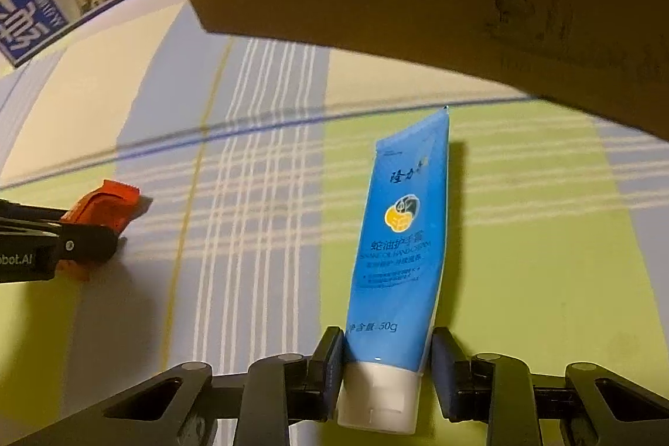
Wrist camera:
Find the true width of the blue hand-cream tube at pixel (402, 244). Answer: approximately 1.2 in
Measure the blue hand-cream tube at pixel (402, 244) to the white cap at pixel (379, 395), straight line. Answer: approximately 2.0 in
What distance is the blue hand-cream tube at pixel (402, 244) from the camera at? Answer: approximately 6.0 in
